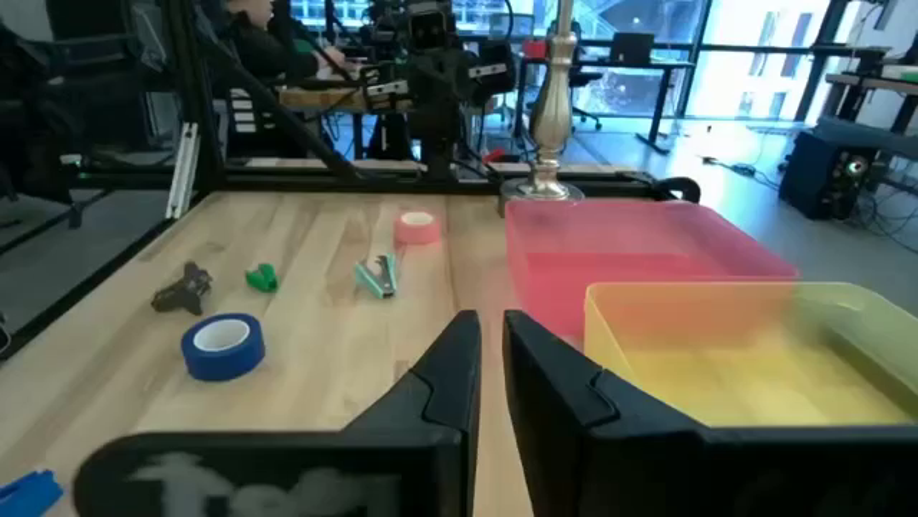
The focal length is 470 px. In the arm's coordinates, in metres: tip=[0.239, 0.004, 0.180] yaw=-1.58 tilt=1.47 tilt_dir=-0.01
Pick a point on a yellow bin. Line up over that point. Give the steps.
Yellow bin: at (756, 354)
Going straight down, the gripper lands: below the image
Gap right in the image: about 0.261 m
Gap up in the image: about 0.249 m
Image right, in the arm's axes = (cos(yaw), sin(yaw)) = (cos(-1.58), sin(-1.58)) = (-0.009, -1.000)
Image up, in the arm's axes = (-sin(yaw), cos(yaw)) = (1.000, -0.009)
Move = gap right * image right + gap up * image up = 0.261 * (-0.009, -1.000) + 0.249 * (1.000, -0.009) = (0.247, -0.263) m
Target = tip + move = (0.239, 0.004) + (0.247, -0.263) = (0.486, -0.259) m
Length of the move = sqrt(0.247^2 + (-0.263)^2) = 0.361 m
Lined up before moving (within 0.02 m)? 0.361 >= 0.02, so no
